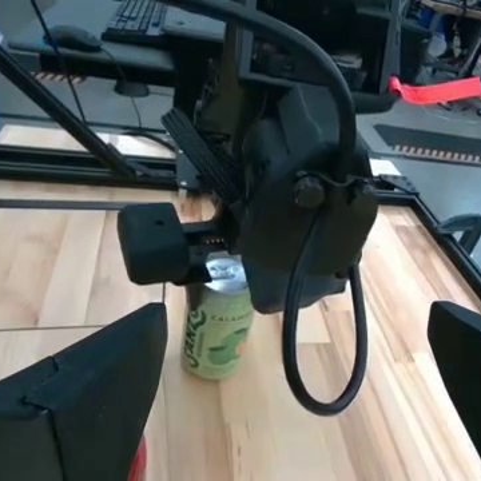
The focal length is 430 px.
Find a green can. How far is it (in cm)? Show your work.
Location: (219, 318)
Edge pixels: (188, 315), (252, 320)
Apparent span = √((252 - 188)² + (320 - 315)²) = 64 px
Actual span ≈ 5.6 cm
Depth = focal length × actual span / apparent span = 430 × 5.6 / 64 = 37.6 cm
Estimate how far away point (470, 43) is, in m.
4.56
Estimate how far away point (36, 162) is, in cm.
67.1
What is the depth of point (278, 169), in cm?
18.2
